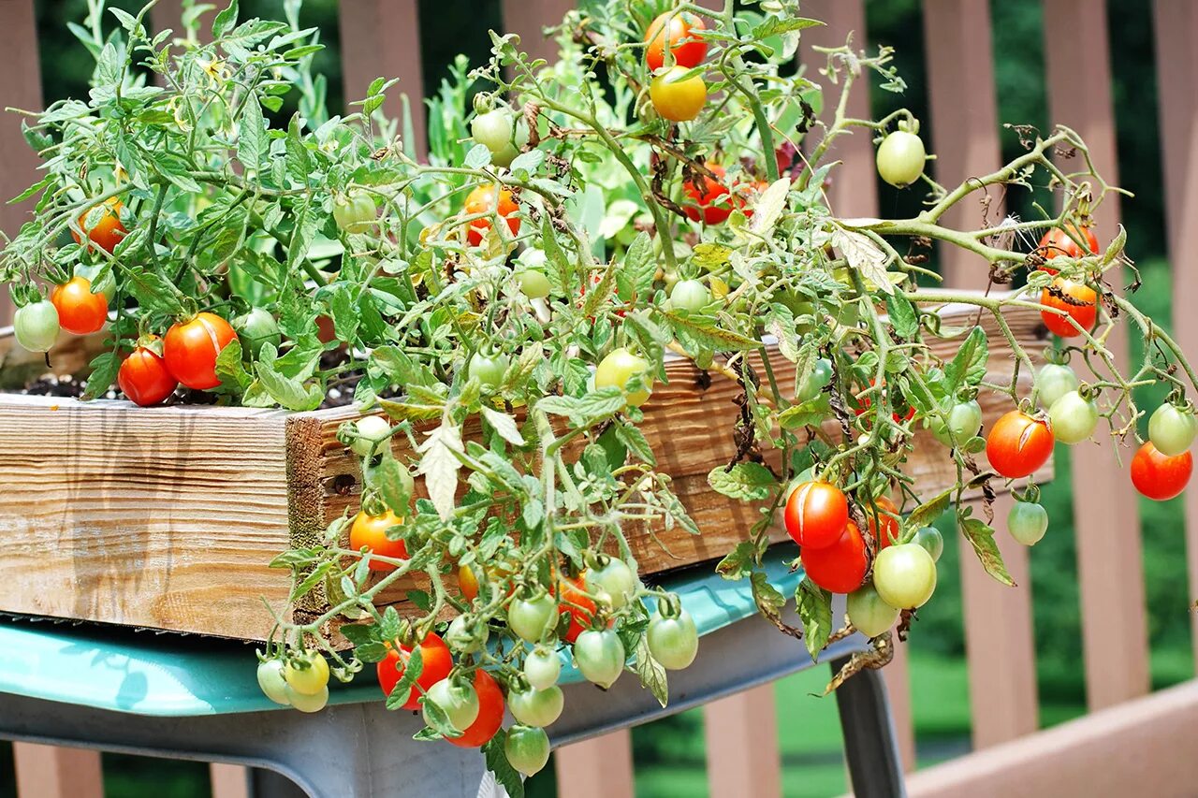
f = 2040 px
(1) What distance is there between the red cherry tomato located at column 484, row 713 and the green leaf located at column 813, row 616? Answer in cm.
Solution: 15.7 centimetres
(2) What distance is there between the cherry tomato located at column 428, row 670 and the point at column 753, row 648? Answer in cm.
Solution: 31.9 centimetres
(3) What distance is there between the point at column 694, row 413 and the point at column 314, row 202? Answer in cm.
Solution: 22.7 centimetres
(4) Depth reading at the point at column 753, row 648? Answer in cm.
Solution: 109.7 centimetres
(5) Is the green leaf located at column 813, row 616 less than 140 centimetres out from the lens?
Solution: Yes
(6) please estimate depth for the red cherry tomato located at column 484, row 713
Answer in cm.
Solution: 80.8 centimetres
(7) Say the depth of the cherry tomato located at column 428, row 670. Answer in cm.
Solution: 81.8 centimetres
